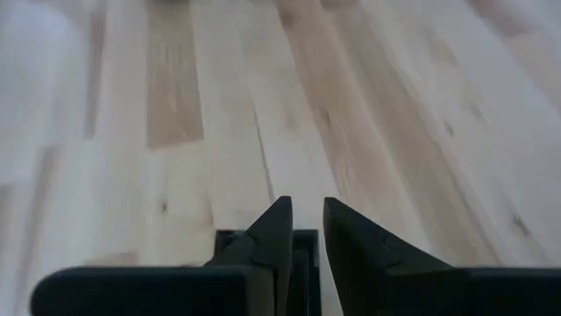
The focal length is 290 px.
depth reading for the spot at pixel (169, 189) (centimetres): 20.2
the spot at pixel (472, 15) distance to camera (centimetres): 25.0
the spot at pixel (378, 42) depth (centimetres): 24.6
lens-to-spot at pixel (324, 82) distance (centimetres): 23.2
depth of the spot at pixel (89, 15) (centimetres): 29.9
